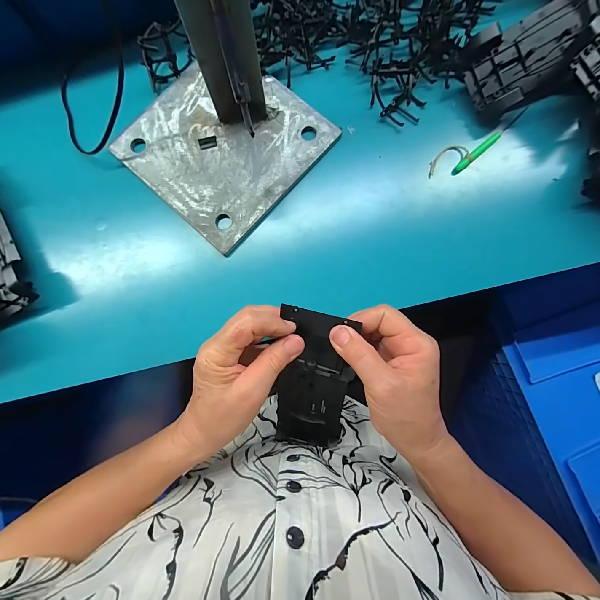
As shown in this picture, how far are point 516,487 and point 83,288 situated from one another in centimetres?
80.9

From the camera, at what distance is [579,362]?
1.549 feet

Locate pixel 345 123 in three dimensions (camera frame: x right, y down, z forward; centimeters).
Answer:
(5.4, -20.7, 33.6)

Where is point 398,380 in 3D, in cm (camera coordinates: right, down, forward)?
(7.3, 5.9, 21.0)

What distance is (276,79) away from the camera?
1.134 feet

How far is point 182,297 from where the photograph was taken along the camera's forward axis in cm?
32.0

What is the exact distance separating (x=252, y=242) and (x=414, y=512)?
0.929 ft

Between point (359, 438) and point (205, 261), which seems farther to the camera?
point (359, 438)

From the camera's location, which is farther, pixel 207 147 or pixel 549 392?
pixel 549 392

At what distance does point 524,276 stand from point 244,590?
369mm

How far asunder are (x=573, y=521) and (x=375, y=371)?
1.712ft

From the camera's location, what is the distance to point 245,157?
0.331 m

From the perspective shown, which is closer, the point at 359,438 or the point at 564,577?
the point at 564,577

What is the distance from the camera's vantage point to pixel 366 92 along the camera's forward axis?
13.41 inches

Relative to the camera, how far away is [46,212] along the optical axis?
0.335 m

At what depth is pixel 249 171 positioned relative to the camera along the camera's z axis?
32.8 cm

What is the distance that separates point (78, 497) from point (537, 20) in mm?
639

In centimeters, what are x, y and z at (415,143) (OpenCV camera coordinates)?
(13.5, -18.2, 33.4)

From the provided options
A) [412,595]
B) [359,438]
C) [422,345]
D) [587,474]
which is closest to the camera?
[412,595]

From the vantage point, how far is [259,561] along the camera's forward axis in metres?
0.177

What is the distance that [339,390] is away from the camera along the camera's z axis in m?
0.276

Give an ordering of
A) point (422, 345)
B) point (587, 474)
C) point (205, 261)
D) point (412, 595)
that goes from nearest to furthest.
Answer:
point (412, 595) → point (422, 345) → point (205, 261) → point (587, 474)

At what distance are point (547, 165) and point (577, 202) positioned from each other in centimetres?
5.3
